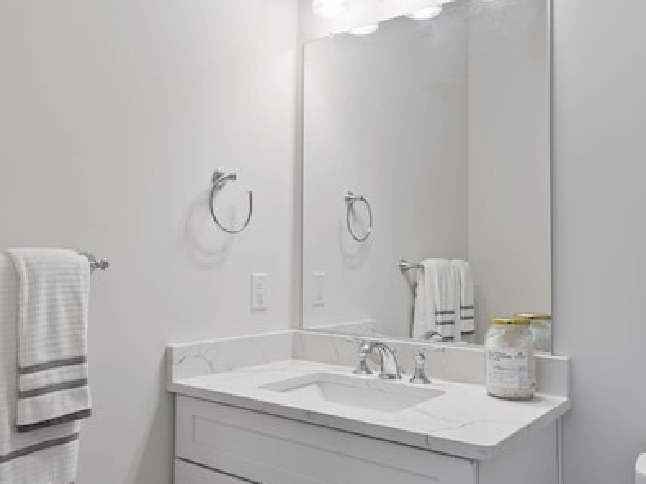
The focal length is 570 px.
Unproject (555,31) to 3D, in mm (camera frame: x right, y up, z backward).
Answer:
(602, 545, -1587)

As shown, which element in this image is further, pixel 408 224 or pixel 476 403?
pixel 408 224

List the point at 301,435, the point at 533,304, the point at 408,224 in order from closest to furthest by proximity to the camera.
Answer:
the point at 301,435, the point at 533,304, the point at 408,224

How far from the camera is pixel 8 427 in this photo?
3.59 feet

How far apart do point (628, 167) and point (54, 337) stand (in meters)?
1.39

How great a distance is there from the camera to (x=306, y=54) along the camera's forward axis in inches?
81.3

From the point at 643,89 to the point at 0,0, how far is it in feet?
4.89

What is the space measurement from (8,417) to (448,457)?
0.87 meters

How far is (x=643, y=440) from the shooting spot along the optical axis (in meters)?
1.38

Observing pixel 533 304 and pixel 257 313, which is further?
pixel 257 313

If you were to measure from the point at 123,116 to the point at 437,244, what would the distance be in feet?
3.18

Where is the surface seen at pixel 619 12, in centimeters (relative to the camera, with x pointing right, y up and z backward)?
(72, 56, -150)

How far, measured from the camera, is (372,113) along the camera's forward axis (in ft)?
6.46

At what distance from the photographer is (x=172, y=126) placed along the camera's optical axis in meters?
1.61

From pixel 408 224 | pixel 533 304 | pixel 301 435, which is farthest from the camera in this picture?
pixel 408 224

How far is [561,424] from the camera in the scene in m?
1.47

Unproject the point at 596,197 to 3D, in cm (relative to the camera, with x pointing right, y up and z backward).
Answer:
(67, 11, -149)

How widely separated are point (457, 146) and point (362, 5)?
2.01 ft

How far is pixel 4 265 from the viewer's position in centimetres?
113

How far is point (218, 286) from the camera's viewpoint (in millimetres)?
1720

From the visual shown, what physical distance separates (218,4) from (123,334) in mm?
1036

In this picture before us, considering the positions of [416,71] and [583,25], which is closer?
[583,25]

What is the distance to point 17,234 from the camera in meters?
1.25
